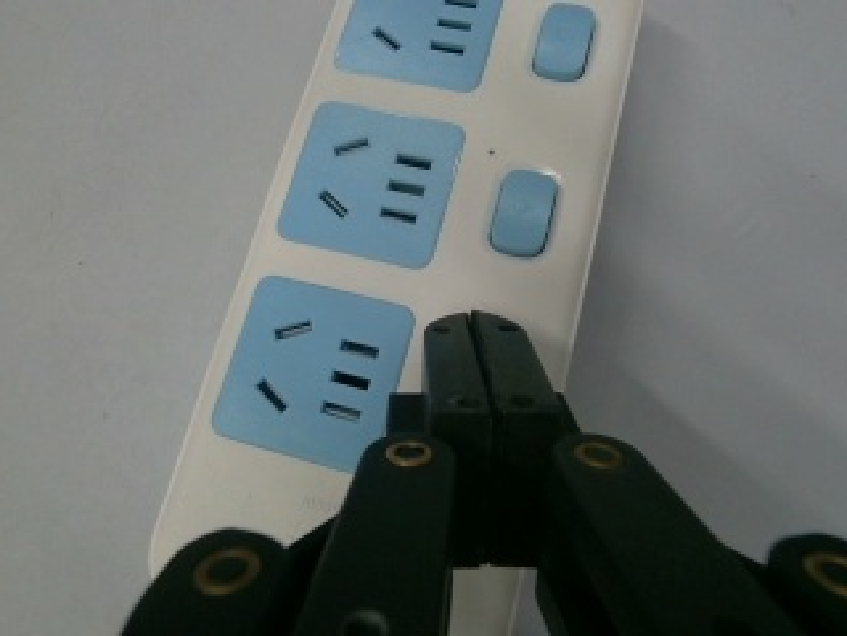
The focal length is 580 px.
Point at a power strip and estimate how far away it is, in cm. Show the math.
Pixel: (432, 213)
Edges: (255, 240), (572, 343)
Size in pixels = √((572 − 255)² + (343 − 240)²) = 333 px
Actual size ≈ 6.8 cm
Depth = focal length × actual size ÷ size in pixels = 580 × 6.8 ÷ 333 = 11.8 cm
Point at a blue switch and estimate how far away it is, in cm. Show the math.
Pixel: (528, 192)
Edges: (495, 206), (549, 220)
Size in pixels = √((549 − 495)² + (220 − 206)²) = 56 px
Actual size ≈ 1.1 cm
Depth = focal length × actual size ÷ size in pixels = 580 × 1.1 ÷ 56 = 11.4 cm
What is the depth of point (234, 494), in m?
0.109
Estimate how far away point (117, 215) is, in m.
0.160
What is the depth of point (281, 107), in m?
0.162
